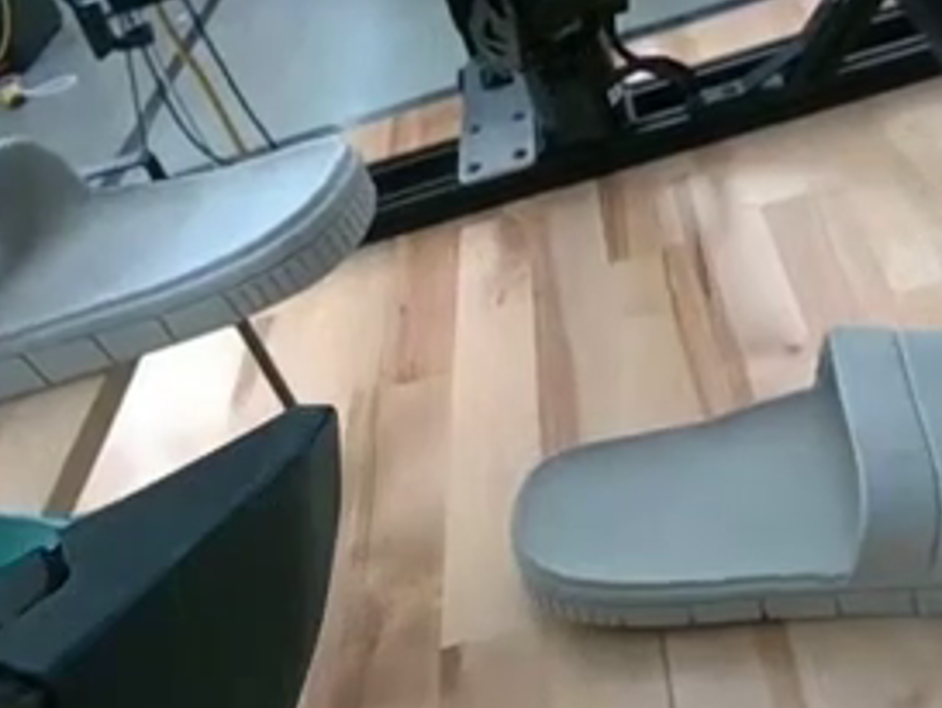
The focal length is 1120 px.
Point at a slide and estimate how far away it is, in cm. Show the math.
Position in the image: (871, 474)
Endpoints: (879, 331), (891, 614)
Span in pixels = √((891 - 879)² + (614 - 331)²) = 283 px
True span ≈ 9.7 cm
Depth = focal length × true span / span in pixels = 1120 × 9.7 / 283 = 38.4 cm
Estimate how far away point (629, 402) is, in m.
0.516
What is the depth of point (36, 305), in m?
0.380
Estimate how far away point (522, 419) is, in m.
0.529
